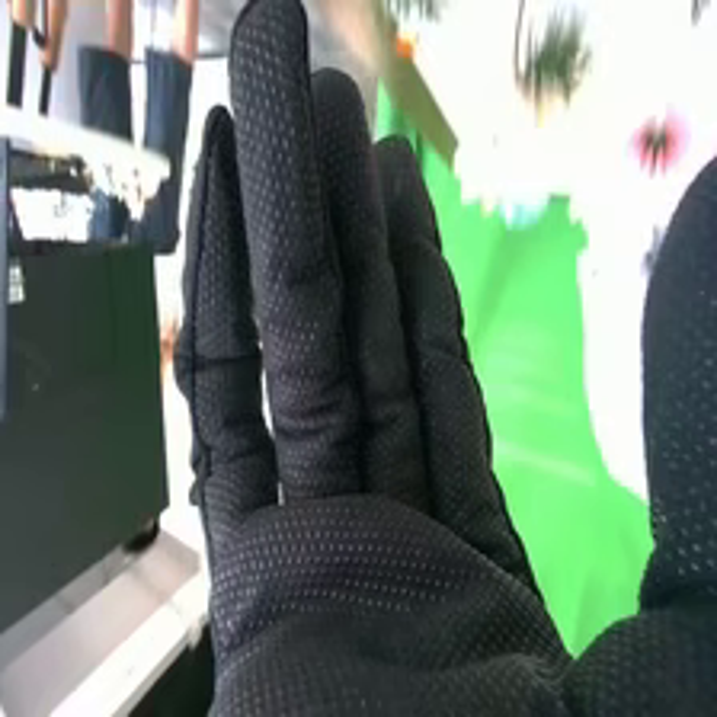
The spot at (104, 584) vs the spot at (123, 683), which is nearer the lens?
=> The spot at (123, 683), I think.
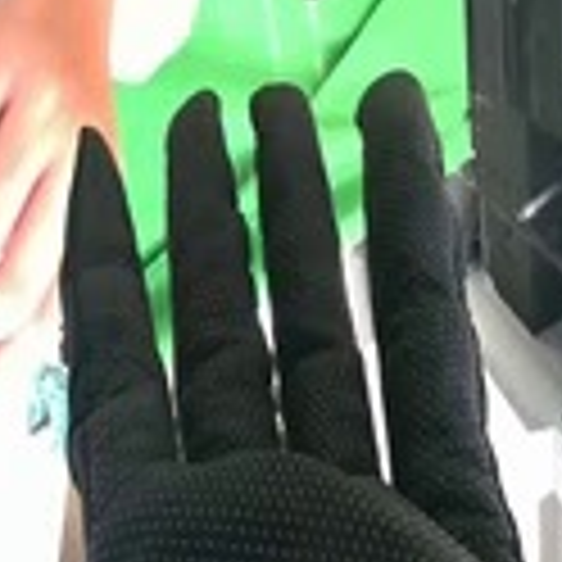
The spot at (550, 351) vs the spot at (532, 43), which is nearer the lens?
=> The spot at (532, 43), I think.
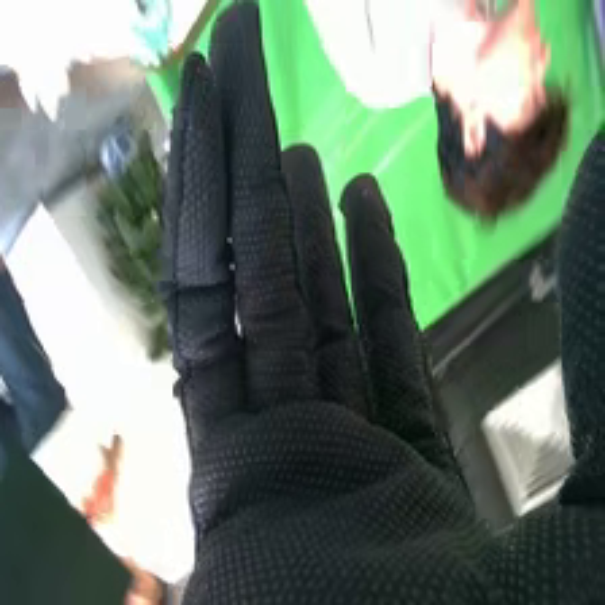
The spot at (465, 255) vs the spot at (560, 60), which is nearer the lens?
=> The spot at (560, 60), I think.
